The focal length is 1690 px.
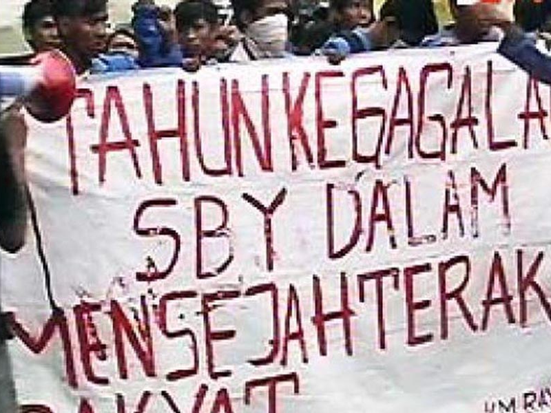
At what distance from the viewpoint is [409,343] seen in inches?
251

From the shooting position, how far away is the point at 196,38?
6.99 meters

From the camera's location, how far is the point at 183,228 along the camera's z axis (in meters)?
5.81

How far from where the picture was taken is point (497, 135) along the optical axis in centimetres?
659

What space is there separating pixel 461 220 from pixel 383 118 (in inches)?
20.5

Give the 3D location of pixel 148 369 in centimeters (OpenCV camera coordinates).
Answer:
(-43, 55, 575)

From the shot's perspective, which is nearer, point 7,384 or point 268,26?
point 7,384

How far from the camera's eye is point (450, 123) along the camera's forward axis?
648 cm

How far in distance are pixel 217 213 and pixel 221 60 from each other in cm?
100

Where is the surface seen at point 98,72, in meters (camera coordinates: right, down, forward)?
(-0.62, -0.47, 5.89)

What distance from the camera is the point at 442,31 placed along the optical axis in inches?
301

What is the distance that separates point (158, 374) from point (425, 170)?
4.47 ft

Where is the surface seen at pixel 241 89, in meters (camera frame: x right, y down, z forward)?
(-0.12, -0.42, 5.97)

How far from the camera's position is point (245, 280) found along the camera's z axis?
19.6 feet

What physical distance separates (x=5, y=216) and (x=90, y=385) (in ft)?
4.93

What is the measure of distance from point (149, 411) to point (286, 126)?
1137mm

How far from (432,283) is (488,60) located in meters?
0.90

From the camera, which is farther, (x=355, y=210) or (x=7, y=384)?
(x=355, y=210)

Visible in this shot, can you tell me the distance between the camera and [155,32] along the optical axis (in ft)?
23.2

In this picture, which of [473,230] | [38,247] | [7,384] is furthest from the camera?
[473,230]

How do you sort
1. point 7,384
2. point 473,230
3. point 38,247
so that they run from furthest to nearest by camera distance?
point 473,230
point 38,247
point 7,384

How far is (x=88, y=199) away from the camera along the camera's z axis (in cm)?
563
